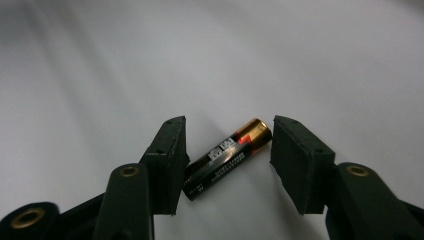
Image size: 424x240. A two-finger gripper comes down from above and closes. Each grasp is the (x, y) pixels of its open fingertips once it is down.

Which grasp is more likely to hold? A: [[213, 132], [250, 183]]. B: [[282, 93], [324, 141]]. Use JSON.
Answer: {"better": "A", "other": "misses"}

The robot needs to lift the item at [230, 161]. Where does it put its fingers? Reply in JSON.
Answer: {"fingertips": [[205, 133], [251, 189]]}

